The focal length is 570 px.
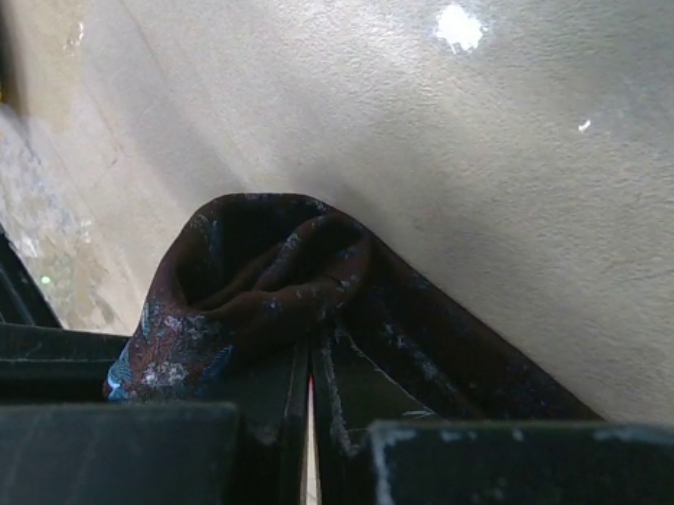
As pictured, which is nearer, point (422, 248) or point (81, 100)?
point (422, 248)

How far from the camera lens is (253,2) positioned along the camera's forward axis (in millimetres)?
142

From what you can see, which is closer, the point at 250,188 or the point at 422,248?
the point at 422,248

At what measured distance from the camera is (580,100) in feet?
0.323

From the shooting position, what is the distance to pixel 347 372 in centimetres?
9.5

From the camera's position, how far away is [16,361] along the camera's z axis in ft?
0.306

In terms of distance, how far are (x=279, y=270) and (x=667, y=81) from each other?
79 millimetres

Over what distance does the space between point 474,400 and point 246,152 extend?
8.9cm

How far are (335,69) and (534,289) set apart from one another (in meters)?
0.066

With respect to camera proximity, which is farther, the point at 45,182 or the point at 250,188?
the point at 45,182

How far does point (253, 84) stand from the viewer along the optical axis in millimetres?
151

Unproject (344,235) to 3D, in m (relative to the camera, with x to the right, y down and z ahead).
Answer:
(0.002, -0.004, 0.135)

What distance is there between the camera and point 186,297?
0.328 feet

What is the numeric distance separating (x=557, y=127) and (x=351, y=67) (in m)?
0.049

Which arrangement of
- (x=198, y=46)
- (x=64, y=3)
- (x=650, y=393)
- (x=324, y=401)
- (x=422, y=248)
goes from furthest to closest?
(x=64, y=3) → (x=198, y=46) → (x=422, y=248) → (x=650, y=393) → (x=324, y=401)

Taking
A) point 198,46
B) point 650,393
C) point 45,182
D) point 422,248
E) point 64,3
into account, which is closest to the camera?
point 650,393

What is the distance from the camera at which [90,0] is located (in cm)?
19.3

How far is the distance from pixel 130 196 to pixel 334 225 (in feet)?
0.363

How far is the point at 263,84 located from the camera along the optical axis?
5.83 inches

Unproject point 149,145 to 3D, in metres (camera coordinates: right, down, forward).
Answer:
(-0.065, -0.037, 0.193)

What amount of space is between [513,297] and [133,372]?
75 mm

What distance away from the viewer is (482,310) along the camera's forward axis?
4.86 inches

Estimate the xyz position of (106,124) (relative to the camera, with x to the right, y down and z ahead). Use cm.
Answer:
(-8.7, -4.8, 20.9)
